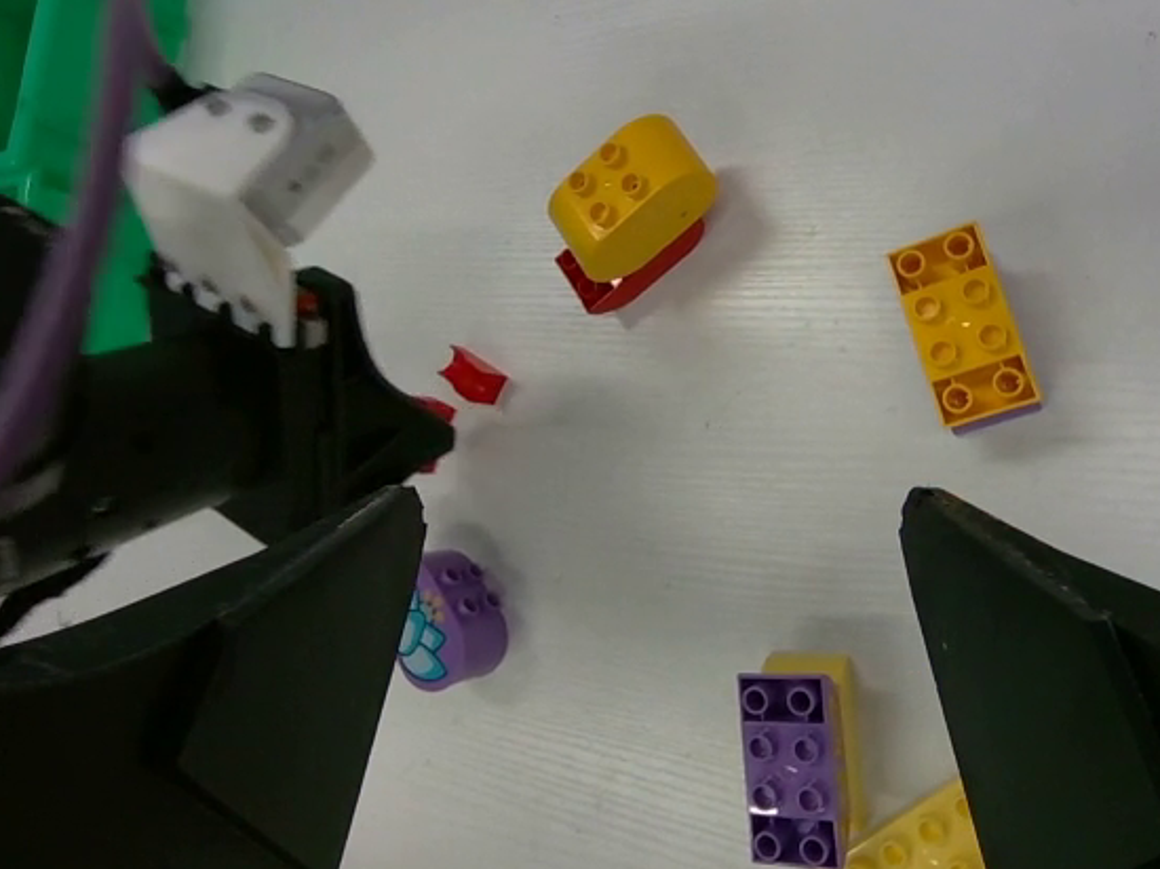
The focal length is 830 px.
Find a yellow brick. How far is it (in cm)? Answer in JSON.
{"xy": [644, 190], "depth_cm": 30.2}
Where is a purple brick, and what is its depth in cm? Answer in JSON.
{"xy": [794, 773], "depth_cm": 27.6}
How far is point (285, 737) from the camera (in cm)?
9.8
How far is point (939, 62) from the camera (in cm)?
31.8
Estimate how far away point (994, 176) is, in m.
0.31
